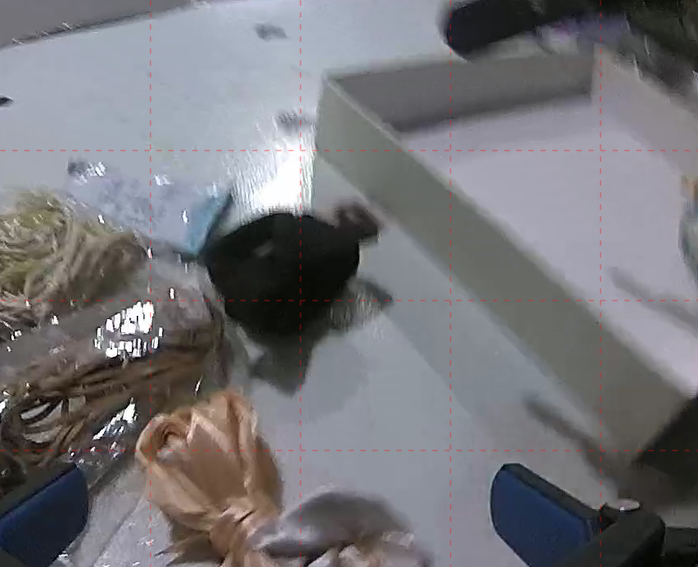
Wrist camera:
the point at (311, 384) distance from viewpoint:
25 cm
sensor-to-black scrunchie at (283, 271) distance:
25 cm
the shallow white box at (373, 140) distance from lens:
33 cm
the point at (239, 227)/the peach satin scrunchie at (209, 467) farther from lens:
The point at (239, 227)
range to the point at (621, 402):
24 cm
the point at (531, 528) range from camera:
11 cm
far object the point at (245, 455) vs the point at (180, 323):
The point at (180, 323)
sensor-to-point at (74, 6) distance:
100 cm
